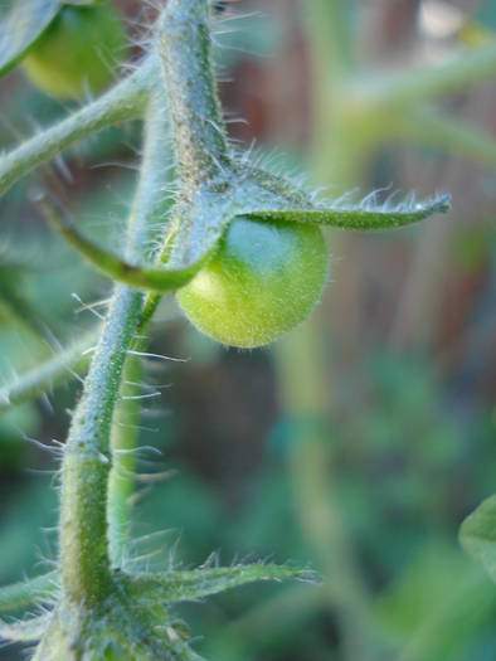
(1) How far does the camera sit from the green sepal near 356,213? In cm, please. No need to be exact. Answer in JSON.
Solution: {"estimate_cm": 8}
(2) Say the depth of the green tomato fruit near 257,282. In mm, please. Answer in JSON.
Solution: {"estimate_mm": 80}
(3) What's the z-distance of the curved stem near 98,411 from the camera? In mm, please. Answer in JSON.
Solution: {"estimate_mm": 79}
